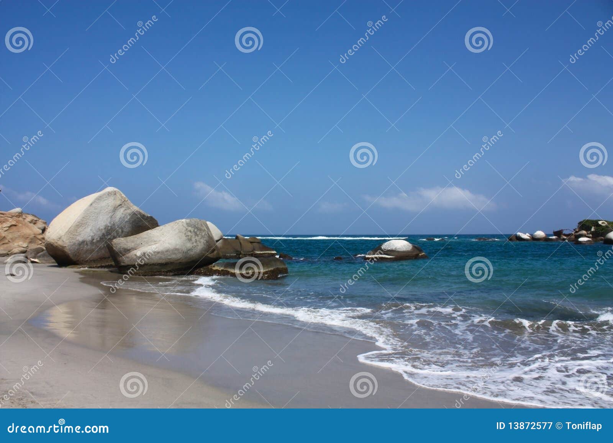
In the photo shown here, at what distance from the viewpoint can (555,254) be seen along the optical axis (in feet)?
90.1

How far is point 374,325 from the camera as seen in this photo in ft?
28.5

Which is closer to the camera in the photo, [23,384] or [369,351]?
[23,384]

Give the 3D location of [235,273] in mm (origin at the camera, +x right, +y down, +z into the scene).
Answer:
(-3006, 2176, 17828)

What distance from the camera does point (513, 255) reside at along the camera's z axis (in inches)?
1113

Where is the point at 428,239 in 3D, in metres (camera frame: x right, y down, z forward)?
(22.84, 3.43, 79.06)

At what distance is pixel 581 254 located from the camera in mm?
27984

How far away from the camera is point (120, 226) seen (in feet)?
57.6

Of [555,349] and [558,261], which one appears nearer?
[555,349]

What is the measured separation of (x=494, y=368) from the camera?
19.1 ft

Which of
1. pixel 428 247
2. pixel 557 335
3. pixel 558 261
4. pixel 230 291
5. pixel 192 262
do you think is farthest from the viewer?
pixel 428 247

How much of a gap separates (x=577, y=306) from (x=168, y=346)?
9666mm

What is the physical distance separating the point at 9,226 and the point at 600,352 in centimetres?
2772

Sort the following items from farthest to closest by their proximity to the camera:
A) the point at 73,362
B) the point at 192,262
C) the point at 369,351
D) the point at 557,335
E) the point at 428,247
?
the point at 428,247 → the point at 192,262 → the point at 557,335 → the point at 369,351 → the point at 73,362

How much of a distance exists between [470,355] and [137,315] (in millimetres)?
6378

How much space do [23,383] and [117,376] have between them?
88 cm

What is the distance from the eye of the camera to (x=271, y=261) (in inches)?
713

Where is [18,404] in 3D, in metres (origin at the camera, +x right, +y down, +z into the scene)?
(-2.53, 1.62, 3.73)

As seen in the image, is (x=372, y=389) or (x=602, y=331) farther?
(x=602, y=331)

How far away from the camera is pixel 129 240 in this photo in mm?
16172

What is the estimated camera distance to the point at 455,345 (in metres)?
7.11

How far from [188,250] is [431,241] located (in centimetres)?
5705

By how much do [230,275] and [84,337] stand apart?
1126 centimetres
